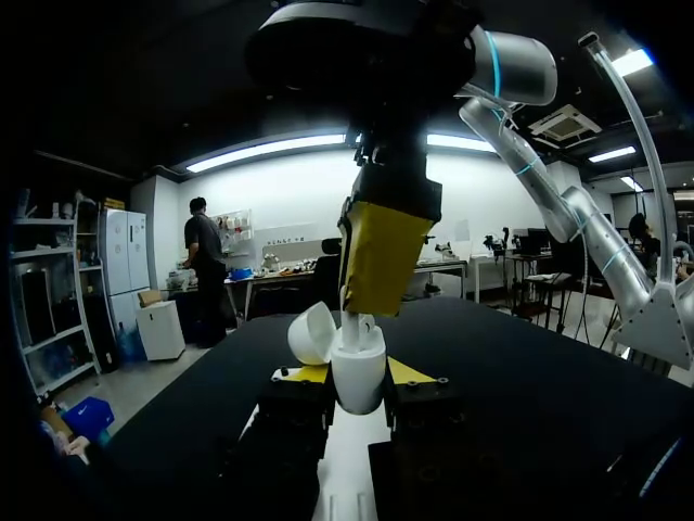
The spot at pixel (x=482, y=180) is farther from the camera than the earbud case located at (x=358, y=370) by 10.0 feet.
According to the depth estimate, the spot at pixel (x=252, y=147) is 7.9 feet from the camera.
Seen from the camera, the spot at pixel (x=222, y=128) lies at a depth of 7.6 feet.
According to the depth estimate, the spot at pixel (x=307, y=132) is 8.1 feet from the camera.
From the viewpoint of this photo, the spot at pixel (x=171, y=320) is 6.0 feet away.
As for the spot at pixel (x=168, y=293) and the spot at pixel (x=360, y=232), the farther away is the spot at pixel (x=168, y=293).
